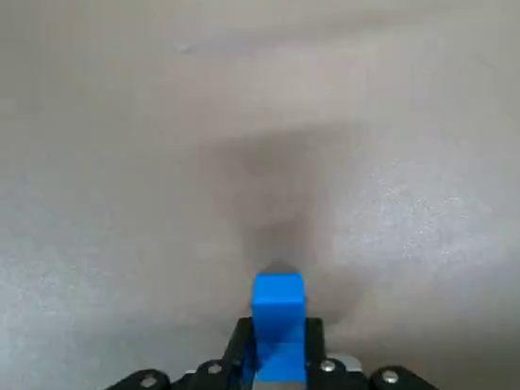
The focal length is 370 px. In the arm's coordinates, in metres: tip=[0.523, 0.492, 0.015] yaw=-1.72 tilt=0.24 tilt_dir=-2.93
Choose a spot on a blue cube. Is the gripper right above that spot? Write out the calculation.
Blue cube: pixel (280, 322)
Where the gripper would land: (283, 333)
Error right in the picture ≈ 0.000 m
Error up in the picture ≈ 0.014 m
Picture right, in the arm's axes = (cos(yaw), sin(yaw)) = (cos(-1.72), sin(-1.72)) = (-0.149, -0.989)
Picture up, in the arm's axes = (-sin(yaw), cos(yaw)) = (0.989, -0.149)
Move = error right × picture right + error up × picture up = 0.000 × (-0.149, -0.989) + 0.014 × (0.989, -0.149) = (0.014, -0.002) m
Goal = tip + move = (0.523, 0.492) + (0.014, -0.002) = (0.537, 0.490) m
Length of the move = √(0.014² + (-0.002)²) = 0.014 m
Lined up (within 0.02 m)? 0.014 < 0.02, so yes
